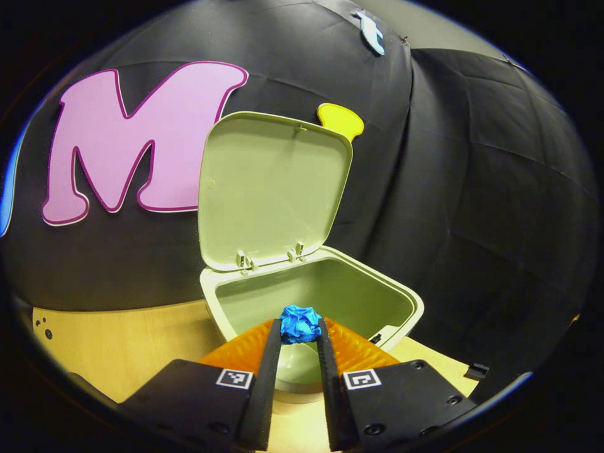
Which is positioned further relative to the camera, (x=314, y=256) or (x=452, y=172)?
(x=452, y=172)

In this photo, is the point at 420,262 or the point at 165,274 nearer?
the point at 165,274

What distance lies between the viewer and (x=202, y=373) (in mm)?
53

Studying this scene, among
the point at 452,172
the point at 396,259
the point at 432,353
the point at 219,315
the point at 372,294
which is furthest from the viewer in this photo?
the point at 396,259

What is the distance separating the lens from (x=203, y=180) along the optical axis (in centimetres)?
16.9

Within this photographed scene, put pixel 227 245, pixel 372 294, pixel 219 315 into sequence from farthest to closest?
pixel 372 294
pixel 227 245
pixel 219 315

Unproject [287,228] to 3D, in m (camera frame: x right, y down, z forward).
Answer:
(-0.019, 0.002, 0.259)

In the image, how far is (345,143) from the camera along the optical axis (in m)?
0.248

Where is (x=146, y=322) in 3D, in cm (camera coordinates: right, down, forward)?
(-38.8, 27.1, 33.7)

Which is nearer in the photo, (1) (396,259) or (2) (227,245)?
(2) (227,245)

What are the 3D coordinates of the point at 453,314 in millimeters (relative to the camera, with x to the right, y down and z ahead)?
(601, 384, 553)

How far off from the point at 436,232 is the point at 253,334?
742mm

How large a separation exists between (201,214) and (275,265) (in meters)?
0.128

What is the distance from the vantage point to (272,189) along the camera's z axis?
0.718 ft

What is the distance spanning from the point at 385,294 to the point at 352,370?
0.199 meters

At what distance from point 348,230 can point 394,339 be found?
0.524 metres

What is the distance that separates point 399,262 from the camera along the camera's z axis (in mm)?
723

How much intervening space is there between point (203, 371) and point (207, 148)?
18.5 cm

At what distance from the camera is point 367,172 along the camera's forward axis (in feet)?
1.970

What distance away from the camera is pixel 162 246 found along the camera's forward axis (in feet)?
1.059

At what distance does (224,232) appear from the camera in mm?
206

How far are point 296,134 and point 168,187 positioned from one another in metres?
0.240

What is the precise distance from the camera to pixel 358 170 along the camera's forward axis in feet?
1.872
